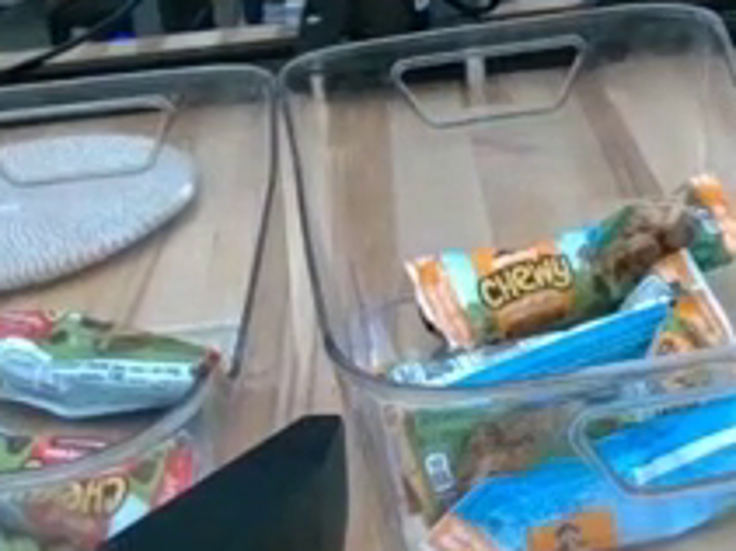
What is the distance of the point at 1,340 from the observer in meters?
0.431

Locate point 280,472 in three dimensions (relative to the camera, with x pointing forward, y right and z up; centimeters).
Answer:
(9.1, -0.7, -1.6)

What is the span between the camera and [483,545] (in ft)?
0.860

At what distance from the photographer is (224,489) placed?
3.45 inches

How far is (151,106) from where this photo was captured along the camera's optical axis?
0.749 m

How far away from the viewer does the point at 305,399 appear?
1.381ft

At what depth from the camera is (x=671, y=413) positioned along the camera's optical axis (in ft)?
0.815

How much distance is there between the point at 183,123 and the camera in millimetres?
721

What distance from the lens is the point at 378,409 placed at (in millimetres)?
239

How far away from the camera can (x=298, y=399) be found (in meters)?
0.421
